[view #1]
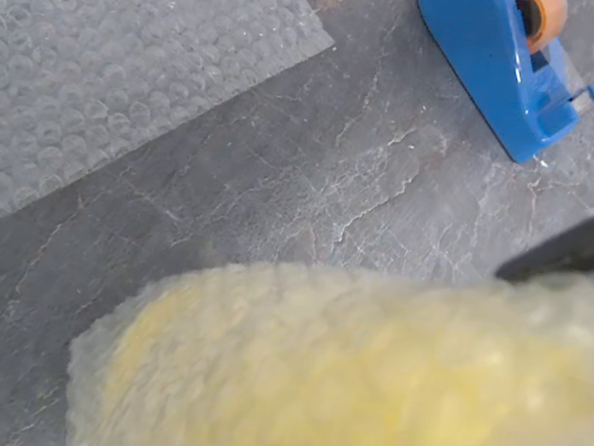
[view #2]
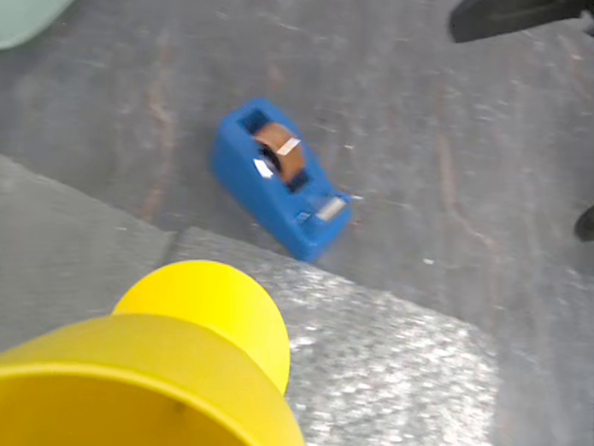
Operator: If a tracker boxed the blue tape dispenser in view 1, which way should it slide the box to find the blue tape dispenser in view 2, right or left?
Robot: left
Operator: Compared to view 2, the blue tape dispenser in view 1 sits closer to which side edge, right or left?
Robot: right
